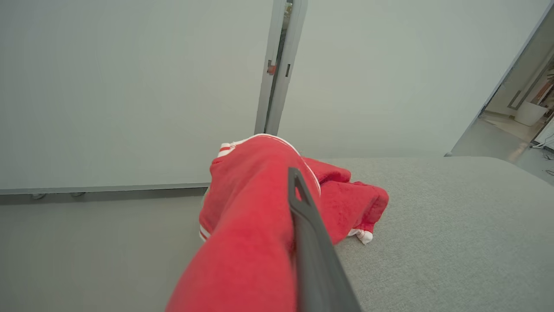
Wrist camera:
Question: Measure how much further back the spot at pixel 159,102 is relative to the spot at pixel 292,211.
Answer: about 472 millimeters

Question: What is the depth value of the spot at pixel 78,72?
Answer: about 462 millimeters

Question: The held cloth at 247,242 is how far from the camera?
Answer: about 62 millimeters

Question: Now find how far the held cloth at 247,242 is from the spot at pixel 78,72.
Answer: about 635 millimeters

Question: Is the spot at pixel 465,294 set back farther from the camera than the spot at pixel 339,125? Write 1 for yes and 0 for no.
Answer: 0

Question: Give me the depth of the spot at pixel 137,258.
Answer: about 544 millimeters

